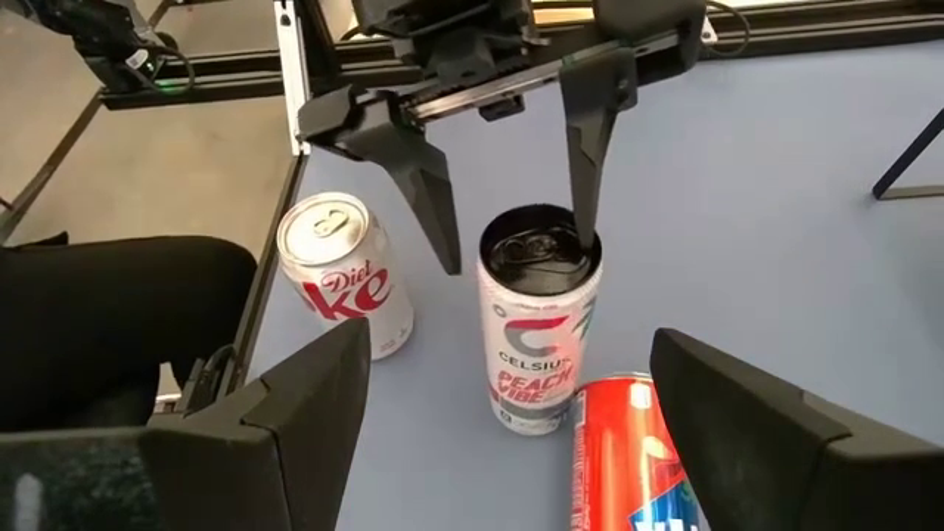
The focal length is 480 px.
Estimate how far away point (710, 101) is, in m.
0.50
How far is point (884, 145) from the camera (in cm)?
44.3
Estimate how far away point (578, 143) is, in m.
0.21
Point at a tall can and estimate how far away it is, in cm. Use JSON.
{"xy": [335, 258], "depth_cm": 27.2}
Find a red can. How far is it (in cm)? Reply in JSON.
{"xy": [634, 494], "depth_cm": 24.3}
